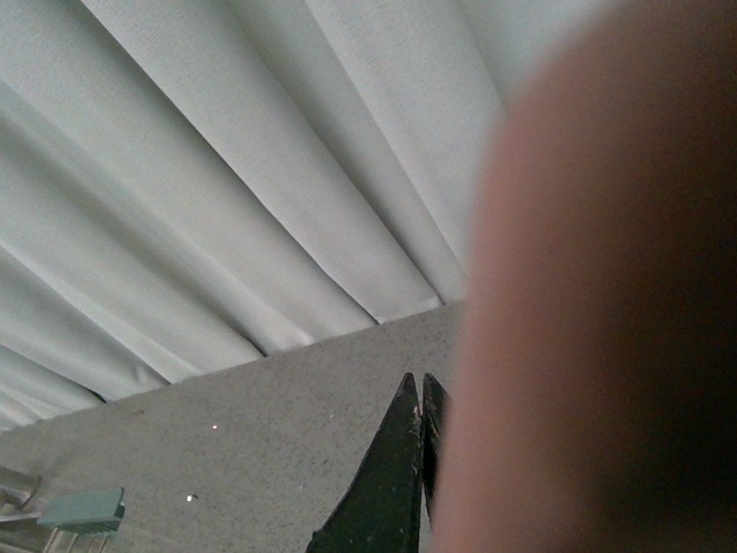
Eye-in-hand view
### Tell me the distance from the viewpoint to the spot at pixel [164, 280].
Approximately 0.544m

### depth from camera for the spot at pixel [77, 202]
Approximately 0.461m

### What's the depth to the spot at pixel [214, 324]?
Approximately 0.593m

